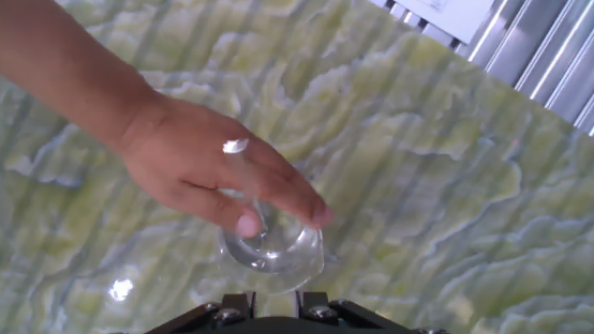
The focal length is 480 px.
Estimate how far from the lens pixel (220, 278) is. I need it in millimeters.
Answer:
It's about 547 mm away.
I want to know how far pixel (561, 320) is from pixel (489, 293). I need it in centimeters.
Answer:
Around 9.5 cm, point to point.
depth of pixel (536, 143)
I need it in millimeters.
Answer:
Around 538 mm.
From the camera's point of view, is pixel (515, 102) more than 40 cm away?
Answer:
yes
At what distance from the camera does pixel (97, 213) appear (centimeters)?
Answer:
The depth is 52.6 cm.
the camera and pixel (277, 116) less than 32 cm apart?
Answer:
no
